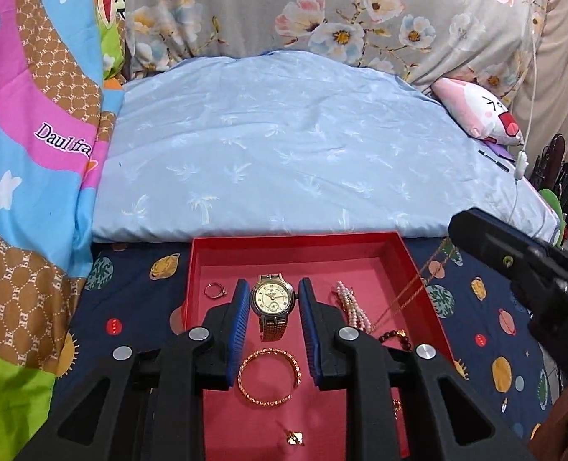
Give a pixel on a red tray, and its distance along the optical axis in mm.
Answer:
(206, 247), 270 mm

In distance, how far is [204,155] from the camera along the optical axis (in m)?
0.382

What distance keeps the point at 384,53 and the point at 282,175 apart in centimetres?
88.2

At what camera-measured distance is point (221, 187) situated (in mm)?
337

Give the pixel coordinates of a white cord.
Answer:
(520,160)

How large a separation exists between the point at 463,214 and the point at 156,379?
0.466ft

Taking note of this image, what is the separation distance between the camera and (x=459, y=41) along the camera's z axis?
0.669 meters

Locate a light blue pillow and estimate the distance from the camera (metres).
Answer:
(294,147), 0.433 metres

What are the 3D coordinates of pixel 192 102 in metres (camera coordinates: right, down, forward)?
(-0.216, -0.301, 0.526)

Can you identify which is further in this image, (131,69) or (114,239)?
(131,69)

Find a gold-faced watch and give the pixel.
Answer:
(274, 301)

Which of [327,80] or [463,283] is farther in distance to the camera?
[327,80]

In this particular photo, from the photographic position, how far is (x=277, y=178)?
36.7 centimetres

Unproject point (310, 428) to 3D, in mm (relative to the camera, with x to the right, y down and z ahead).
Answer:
(27, 182, 184)

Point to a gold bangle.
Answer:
(270, 377)

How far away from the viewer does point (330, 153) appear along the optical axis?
43.8 cm

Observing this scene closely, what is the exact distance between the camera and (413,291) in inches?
10.37

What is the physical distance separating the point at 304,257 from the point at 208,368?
24.0 centimetres

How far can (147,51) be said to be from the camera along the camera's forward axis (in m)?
0.695

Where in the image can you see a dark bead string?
(396, 339)

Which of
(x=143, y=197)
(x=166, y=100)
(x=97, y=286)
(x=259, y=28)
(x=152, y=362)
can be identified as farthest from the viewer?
(x=259, y=28)

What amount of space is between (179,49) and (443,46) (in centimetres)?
108.3

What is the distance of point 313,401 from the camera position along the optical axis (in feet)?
0.667
